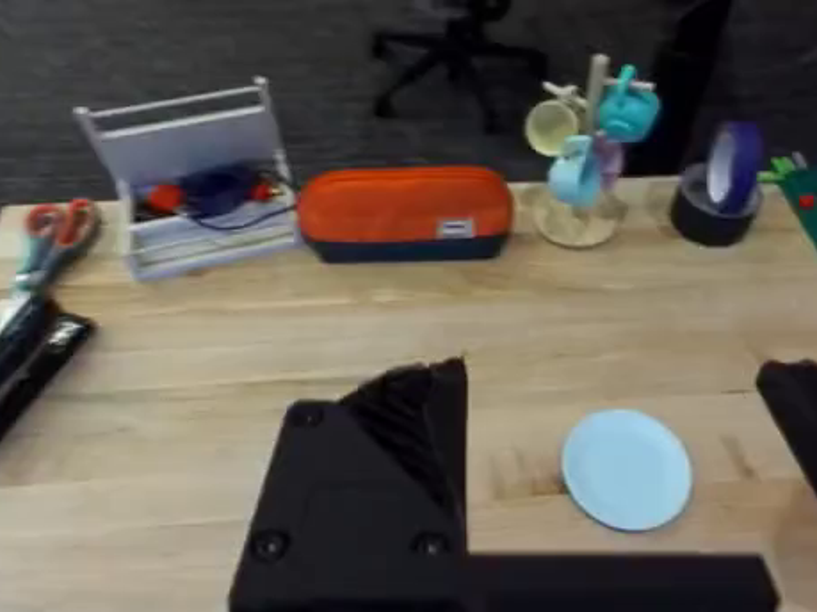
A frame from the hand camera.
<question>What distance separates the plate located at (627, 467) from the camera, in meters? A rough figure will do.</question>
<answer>I'd say 0.59 m.</answer>
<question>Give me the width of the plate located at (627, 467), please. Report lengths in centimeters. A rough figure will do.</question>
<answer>Maybe 12 cm.</answer>
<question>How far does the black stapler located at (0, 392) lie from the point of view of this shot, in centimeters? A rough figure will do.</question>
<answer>I'd estimate 59 cm.</answer>
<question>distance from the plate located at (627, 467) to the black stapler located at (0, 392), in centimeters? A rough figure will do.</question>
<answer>Roughly 58 cm.</answer>
